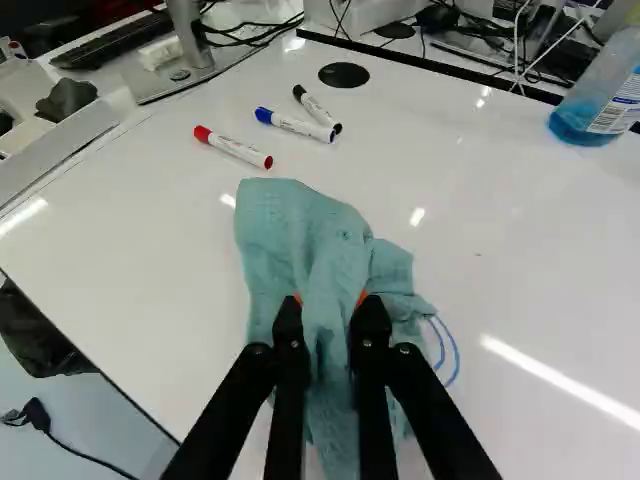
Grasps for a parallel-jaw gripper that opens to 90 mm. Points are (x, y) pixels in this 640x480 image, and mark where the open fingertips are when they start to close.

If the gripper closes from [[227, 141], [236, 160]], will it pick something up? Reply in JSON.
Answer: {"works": false, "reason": "too_narrow"}

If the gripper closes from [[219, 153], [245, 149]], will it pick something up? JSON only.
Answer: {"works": false, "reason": "slips"}

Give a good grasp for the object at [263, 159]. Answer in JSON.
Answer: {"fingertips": [[213, 157], [239, 139]]}

